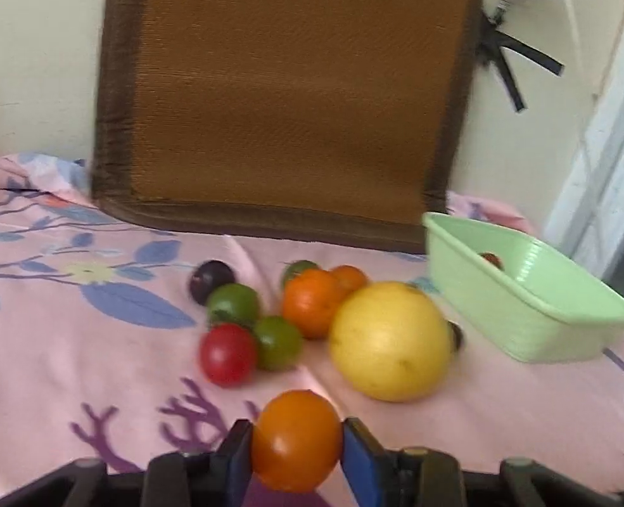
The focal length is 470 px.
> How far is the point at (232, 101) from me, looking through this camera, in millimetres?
It's 424 millimetres away.
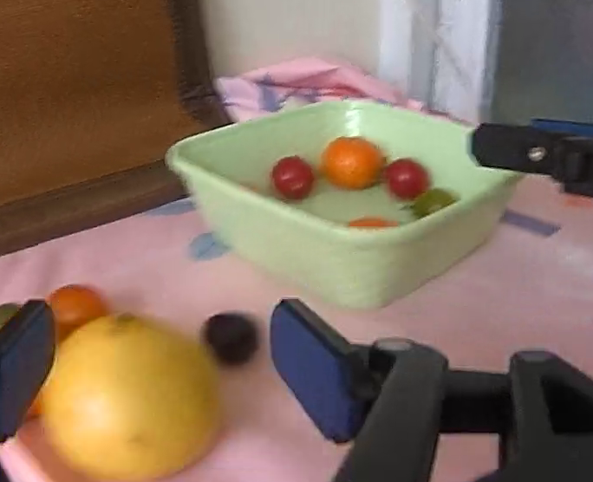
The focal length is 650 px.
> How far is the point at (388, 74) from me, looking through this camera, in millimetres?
It's 696 millimetres away.
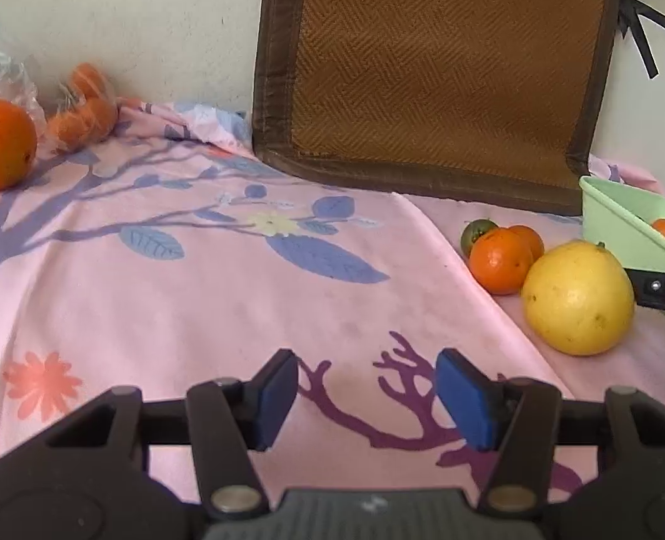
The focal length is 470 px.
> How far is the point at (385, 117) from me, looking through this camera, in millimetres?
It's 433 millimetres away.
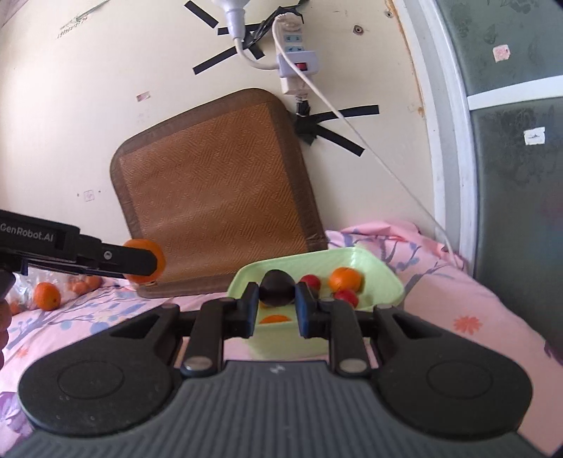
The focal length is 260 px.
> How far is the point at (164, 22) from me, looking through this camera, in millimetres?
It's 399 millimetres away.
